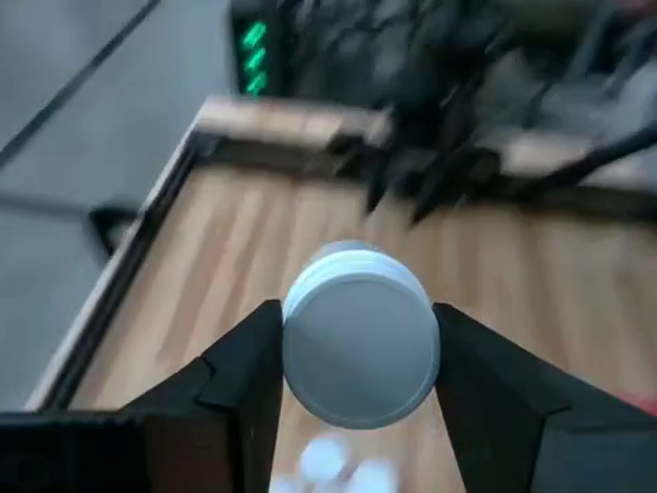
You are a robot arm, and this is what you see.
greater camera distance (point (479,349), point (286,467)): point (286,467)
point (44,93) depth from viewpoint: 2.27 m
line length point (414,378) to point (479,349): 0.02 m
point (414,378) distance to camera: 0.10 m
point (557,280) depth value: 0.59 m
